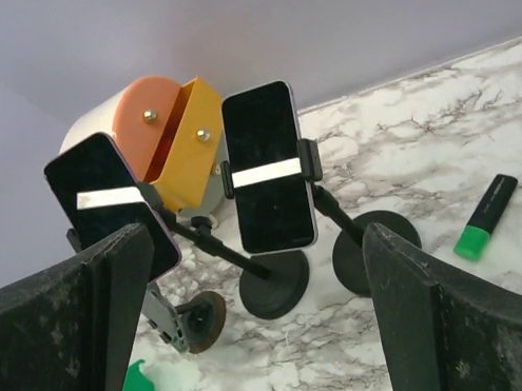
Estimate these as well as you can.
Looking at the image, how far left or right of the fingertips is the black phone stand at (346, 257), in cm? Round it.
right: 10 centimeters
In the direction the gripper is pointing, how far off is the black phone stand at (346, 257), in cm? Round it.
approximately 18 centimeters
